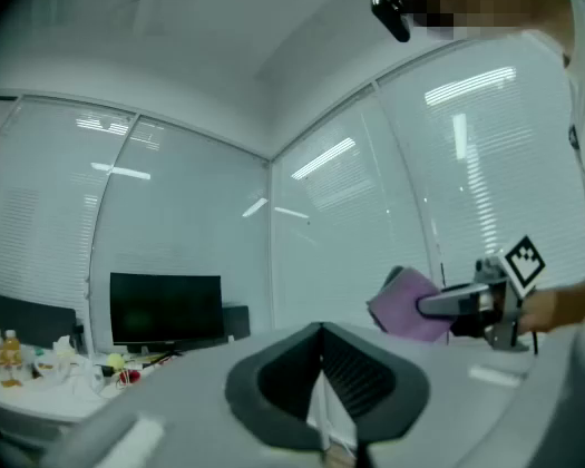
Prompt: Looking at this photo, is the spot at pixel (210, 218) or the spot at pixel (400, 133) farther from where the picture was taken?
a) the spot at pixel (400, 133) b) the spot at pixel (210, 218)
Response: b

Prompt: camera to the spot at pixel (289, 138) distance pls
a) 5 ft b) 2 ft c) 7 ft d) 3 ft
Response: a

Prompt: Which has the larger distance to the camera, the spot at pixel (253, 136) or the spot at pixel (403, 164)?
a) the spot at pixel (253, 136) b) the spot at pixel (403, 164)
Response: a

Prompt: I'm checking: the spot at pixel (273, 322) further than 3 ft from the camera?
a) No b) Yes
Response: b

